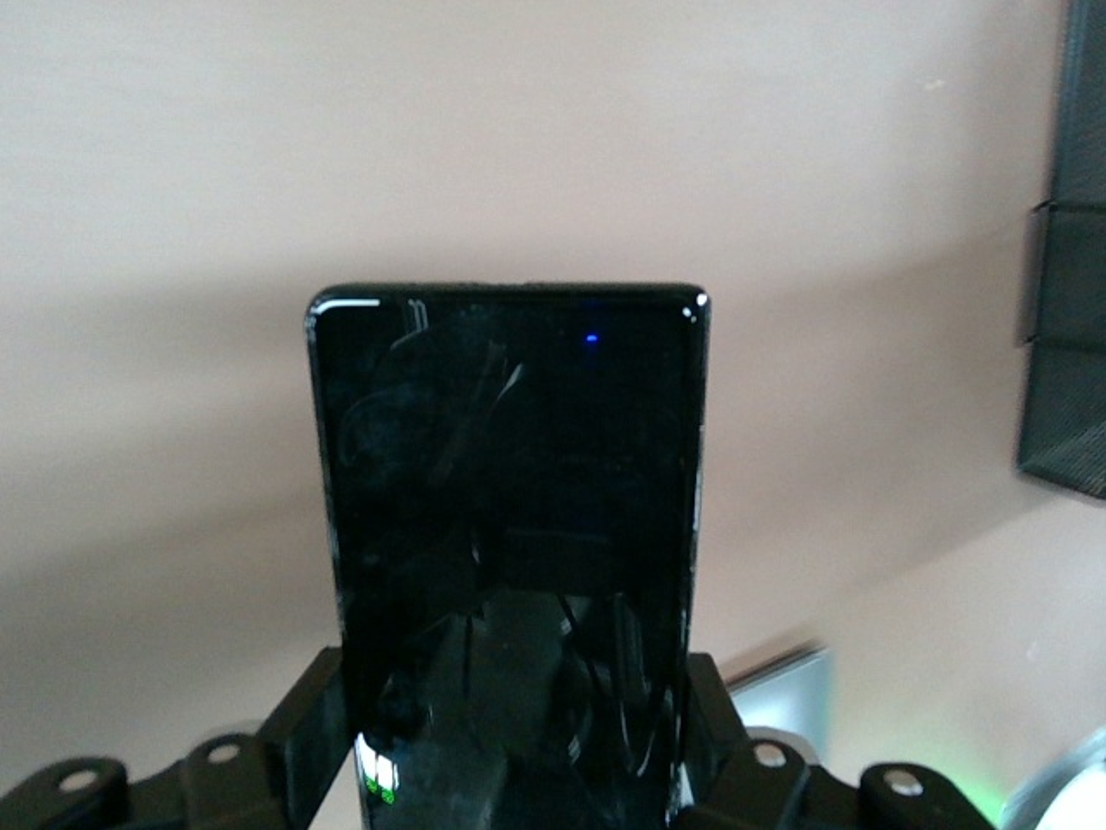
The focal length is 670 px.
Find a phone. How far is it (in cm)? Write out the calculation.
Location: (512, 427)
Edges: (334, 556), (693, 556)
Span in pixels = 693 - 334 = 359 px
Actual span ~ 7.0 cm
Depth = focal length * actual span / span in pixels = 670 * 7.0 / 359 = 13.1 cm
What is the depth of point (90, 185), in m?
0.216
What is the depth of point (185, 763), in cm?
10.8
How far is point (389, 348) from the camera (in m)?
0.120
